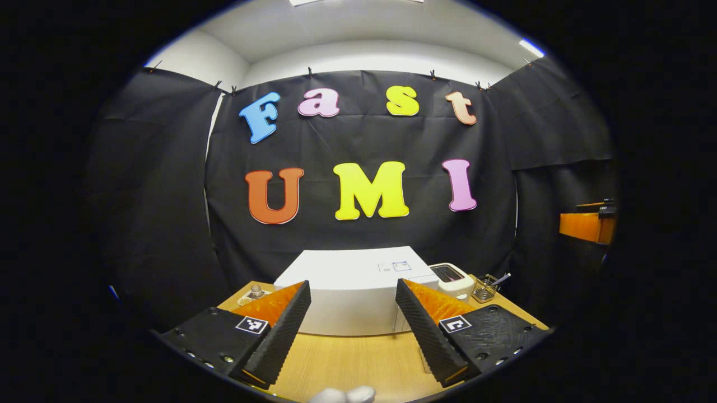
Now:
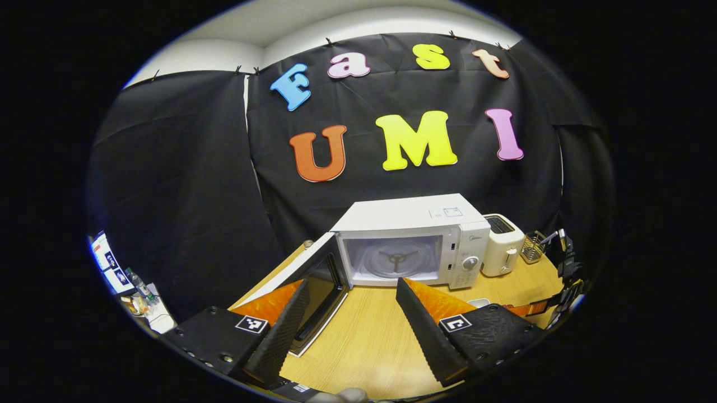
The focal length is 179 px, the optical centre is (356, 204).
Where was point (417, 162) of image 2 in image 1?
[369, 213]
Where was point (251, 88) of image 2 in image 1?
[222, 109]
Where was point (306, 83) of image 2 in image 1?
[274, 115]
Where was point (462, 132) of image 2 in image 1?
[417, 183]
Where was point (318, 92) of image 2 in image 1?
[283, 128]
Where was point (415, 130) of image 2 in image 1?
[371, 180]
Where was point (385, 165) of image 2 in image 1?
[337, 214]
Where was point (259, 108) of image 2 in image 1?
[223, 133]
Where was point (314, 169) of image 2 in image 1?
[266, 211]
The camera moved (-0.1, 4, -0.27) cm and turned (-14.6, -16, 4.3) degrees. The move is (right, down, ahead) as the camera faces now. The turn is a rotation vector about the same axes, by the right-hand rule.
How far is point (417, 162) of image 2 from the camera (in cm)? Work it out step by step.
Same point in image 1: (369, 213)
Lens distortion: too large to triangulate
Depth ≈ 74.7 cm
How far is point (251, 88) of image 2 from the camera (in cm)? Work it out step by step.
Same point in image 1: (222, 109)
Lens distortion: too large to triangulate
Depth ≈ 73.9 cm
